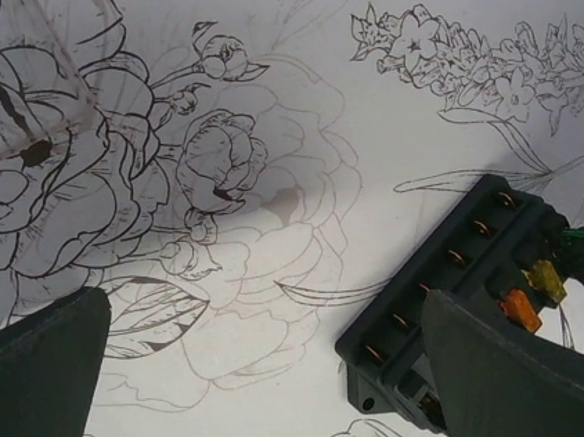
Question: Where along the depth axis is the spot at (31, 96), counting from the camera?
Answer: about 14.0 cm

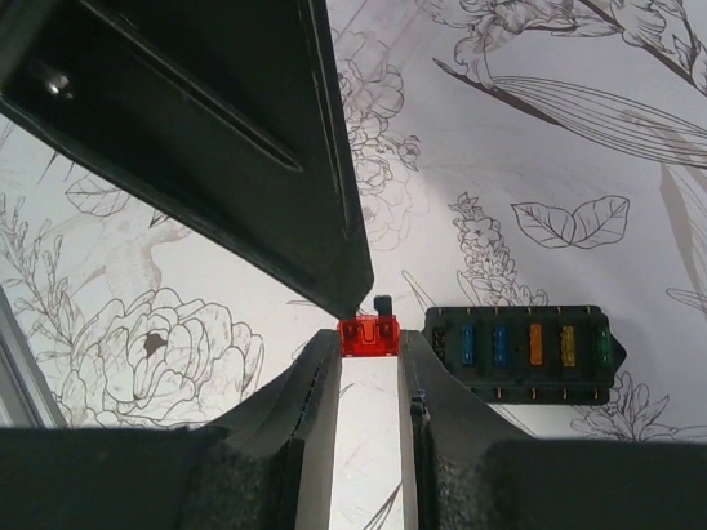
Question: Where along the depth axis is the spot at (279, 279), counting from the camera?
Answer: about 11.7 cm

